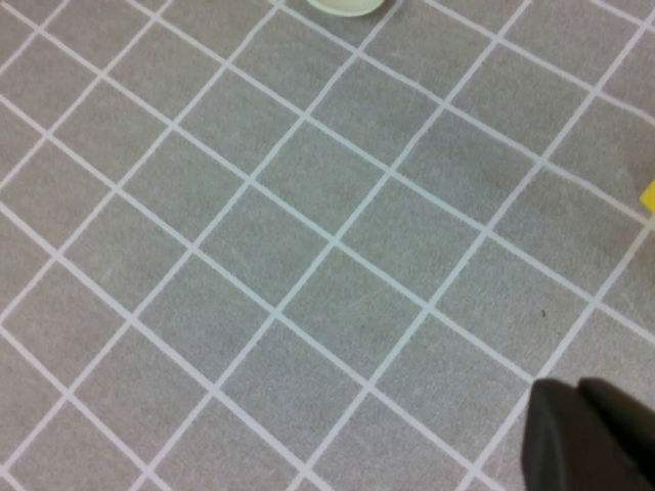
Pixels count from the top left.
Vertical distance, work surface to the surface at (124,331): 0.0 cm.
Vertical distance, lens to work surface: 24.4 cm.
